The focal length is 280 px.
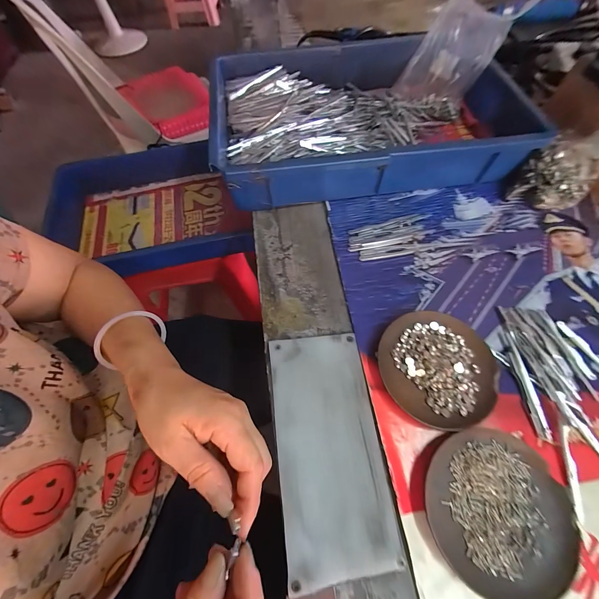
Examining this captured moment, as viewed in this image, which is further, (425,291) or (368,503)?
(425,291)

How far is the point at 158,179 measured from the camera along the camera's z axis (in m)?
0.677

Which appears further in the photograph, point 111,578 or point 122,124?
point 122,124

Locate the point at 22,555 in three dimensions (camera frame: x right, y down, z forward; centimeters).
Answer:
(-19.1, 17.6, 19.0)

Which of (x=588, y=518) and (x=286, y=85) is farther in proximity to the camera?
(x=286, y=85)

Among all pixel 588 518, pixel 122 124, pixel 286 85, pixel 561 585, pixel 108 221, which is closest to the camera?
pixel 561 585

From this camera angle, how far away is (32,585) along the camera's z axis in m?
0.191

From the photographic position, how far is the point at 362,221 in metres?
0.383

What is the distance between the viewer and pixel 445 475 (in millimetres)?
241

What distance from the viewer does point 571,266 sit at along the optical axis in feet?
1.126

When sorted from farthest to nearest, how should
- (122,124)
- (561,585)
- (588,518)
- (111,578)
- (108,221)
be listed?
1. (122,124)
2. (108,221)
3. (111,578)
4. (588,518)
5. (561,585)

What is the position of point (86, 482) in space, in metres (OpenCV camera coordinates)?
(-0.199, 0.171, 0.257)

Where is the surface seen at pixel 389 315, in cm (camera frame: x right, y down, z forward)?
(10.4, 1.9, 31.8)

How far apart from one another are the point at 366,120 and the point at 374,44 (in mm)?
146

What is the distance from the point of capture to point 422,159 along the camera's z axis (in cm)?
34.6

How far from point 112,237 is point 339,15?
786 millimetres

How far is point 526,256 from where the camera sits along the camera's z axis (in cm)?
35.3

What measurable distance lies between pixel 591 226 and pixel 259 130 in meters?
0.473

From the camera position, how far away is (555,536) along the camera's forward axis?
22.1cm

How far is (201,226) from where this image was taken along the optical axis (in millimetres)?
604

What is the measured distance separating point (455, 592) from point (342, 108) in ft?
1.913

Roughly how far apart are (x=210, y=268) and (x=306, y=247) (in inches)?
11.94

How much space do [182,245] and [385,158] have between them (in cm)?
36.6
